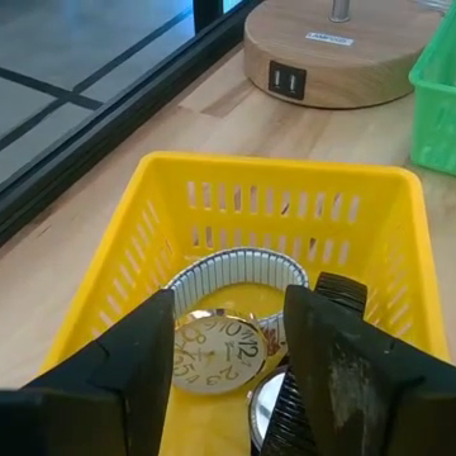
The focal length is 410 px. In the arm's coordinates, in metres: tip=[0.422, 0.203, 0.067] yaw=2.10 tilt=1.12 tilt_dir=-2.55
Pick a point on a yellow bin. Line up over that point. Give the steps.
Yellow bin: pixel (329, 213)
Where the gripper would land: (243, 405)
Offset right in the picture ≈ 0.043 m
Offset up in the picture ≈ 0.065 m
Picture right, in the arm's axes = (cos(yaw), sin(yaw)) = (cos(2.10), sin(2.10)) = (-0.505, 0.863)
Picture up, in the arm's axes = (-sin(yaw), cos(yaw)) = (-0.863, -0.505)
Move = offset right × picture right + offset up × picture up = 0.043 × (-0.505, 0.863) + 0.065 × (-0.863, -0.505) = (-0.078, 0.004) m
Target = tip + move = (0.422, 0.203) + (-0.078, 0.004) = (0.344, 0.207) m
Length of the move = √((-0.078)² + 0.004²) = 0.078 m
Lined up before moving (within 0.02 m)? 0.078 ≥ 0.02, so no
